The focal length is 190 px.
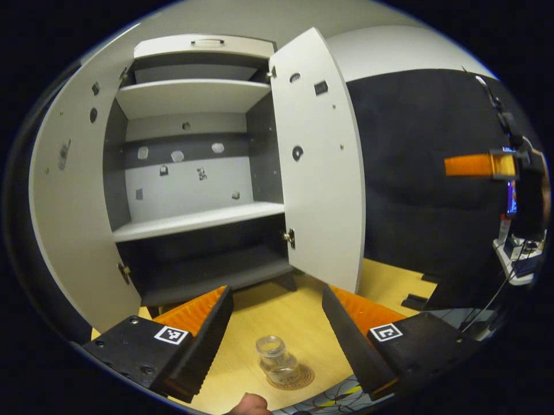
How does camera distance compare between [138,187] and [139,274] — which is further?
[138,187]

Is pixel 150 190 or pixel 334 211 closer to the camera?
pixel 334 211

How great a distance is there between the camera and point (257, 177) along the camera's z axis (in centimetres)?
67.7

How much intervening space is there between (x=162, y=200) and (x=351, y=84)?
137.5cm

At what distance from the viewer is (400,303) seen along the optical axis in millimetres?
386

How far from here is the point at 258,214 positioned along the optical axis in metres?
0.471

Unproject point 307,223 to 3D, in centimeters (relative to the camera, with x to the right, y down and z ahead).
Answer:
(7.4, 4.5, 43.7)

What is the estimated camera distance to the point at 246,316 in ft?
1.468

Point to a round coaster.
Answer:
[292, 377]

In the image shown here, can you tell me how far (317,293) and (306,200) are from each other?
0.358 metres

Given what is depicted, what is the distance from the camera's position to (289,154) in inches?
17.83

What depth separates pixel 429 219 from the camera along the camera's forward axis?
2.951ft

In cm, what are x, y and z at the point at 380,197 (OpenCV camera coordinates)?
(61.2, -6.6, 97.5)

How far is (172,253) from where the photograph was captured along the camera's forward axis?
56.9 cm

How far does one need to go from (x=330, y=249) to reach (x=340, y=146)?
0.798ft

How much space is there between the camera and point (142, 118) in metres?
0.483

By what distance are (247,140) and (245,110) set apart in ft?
0.493

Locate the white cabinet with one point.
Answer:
(195, 219)
